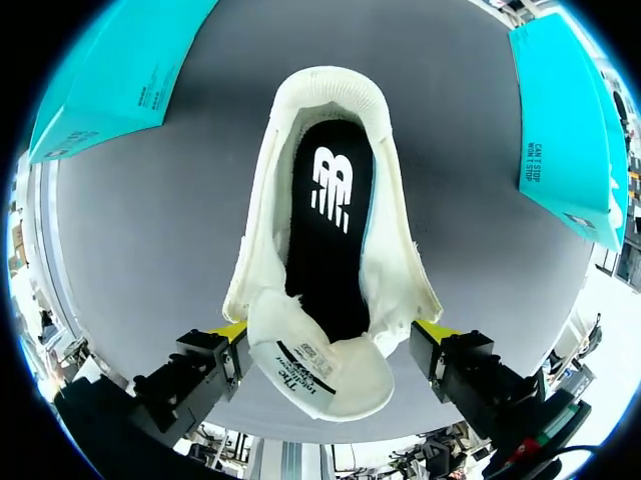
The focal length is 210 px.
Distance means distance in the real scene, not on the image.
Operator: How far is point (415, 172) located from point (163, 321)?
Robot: About 37.5 cm, straight-line.
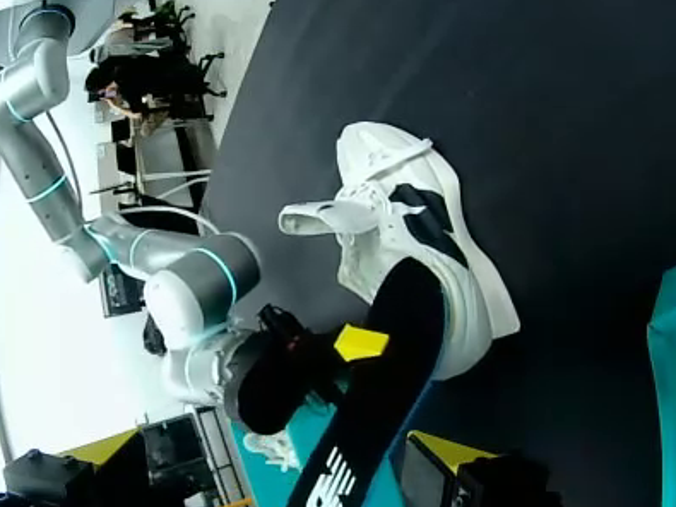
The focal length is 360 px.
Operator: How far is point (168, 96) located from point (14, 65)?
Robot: About 312.3 cm, straight-line.
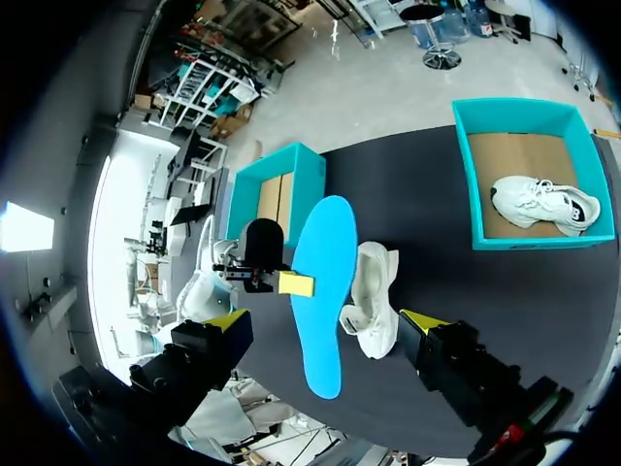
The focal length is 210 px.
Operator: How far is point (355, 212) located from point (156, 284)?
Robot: About 445.4 cm, straight-line.
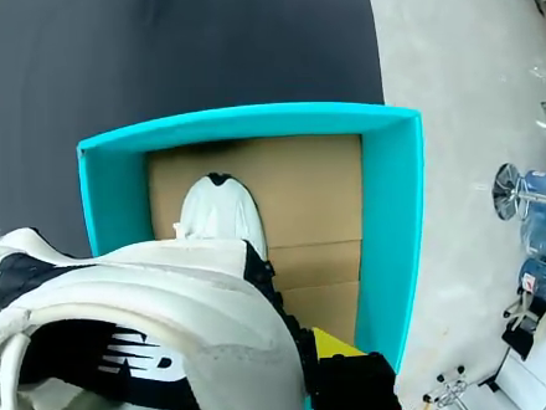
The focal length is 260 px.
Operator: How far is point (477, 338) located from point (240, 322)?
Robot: About 230.0 cm, straight-line.
